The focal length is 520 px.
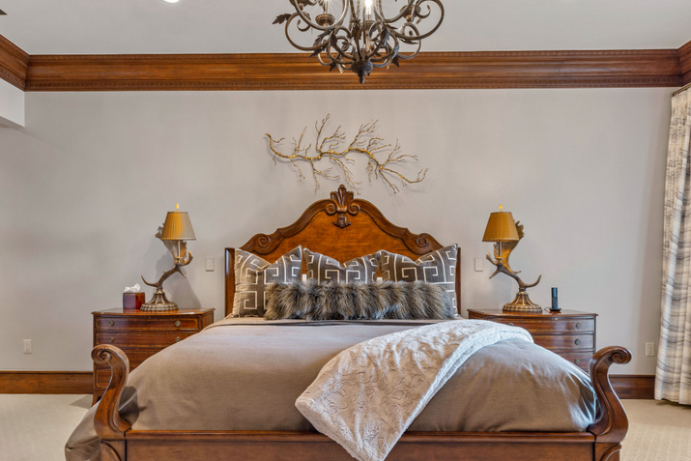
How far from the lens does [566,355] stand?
3.77 meters

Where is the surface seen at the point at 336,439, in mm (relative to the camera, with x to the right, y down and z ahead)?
(-31, 718, 1735)

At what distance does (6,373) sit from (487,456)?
4065mm

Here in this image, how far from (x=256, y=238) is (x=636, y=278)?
10.2 feet

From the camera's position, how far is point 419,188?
4365 millimetres

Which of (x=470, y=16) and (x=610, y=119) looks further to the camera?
(x=610, y=119)

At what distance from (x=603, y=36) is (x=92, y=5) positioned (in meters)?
3.63

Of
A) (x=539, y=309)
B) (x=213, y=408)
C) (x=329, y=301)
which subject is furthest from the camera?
(x=539, y=309)

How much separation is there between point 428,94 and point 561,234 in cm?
159

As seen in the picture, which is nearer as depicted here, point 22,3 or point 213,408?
point 213,408

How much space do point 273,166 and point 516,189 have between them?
203cm

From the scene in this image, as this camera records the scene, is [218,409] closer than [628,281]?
Yes

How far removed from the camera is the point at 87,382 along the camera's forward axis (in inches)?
163

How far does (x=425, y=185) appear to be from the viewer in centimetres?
437

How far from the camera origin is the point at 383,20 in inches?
86.8

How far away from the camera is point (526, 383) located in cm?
185

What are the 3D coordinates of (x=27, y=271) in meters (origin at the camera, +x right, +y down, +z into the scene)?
(-2.66, 0.34, 4.21)

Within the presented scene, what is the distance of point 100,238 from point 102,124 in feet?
3.14

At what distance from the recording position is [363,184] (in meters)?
4.36

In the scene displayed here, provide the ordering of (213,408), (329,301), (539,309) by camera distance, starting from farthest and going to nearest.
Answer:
(539,309), (329,301), (213,408)

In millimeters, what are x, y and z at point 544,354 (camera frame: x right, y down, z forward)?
(788, 495, 2068)

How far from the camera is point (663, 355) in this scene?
13.1ft

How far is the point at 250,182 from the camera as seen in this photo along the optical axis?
14.2 feet
